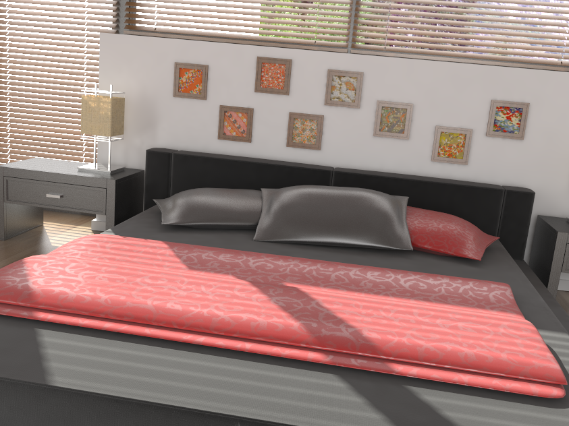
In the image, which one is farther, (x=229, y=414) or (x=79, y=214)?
(x=79, y=214)

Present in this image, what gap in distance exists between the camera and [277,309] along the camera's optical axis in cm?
178

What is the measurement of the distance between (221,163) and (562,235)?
5.95 feet

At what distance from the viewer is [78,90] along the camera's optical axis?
12.8 feet

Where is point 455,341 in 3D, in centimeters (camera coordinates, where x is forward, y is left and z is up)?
(166, -48, -36)

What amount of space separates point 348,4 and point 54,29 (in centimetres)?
192

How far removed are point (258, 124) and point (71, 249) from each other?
5.00 feet

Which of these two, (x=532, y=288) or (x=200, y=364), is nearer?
(x=200, y=364)

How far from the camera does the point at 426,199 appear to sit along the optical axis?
3.22 m

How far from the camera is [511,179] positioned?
10.9 feet

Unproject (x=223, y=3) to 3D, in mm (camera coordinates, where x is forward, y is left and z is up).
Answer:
(3657, 371, 1282)

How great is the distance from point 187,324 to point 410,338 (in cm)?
62

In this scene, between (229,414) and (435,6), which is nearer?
(229,414)

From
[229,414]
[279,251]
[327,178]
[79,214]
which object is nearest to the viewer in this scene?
[229,414]

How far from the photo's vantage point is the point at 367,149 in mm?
3407

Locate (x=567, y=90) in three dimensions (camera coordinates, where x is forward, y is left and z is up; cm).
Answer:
(317, -152, 66)

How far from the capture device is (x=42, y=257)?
2079 millimetres

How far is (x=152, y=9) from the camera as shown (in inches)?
149

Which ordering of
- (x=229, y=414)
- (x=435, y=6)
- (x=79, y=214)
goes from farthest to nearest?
(x=79, y=214), (x=435, y=6), (x=229, y=414)

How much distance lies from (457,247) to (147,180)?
179 cm

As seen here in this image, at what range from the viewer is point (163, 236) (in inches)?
104

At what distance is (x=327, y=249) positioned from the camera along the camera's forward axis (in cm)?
265

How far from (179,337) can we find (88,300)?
0.32 meters
